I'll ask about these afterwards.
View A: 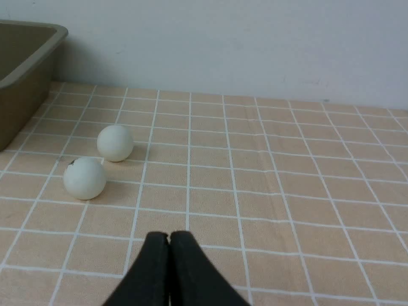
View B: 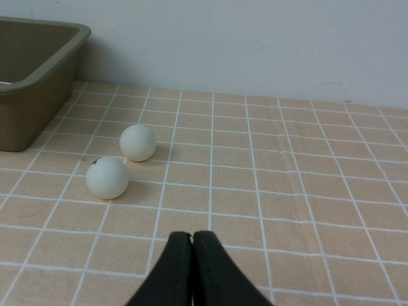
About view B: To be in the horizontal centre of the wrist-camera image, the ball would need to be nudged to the right.
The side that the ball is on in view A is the left.
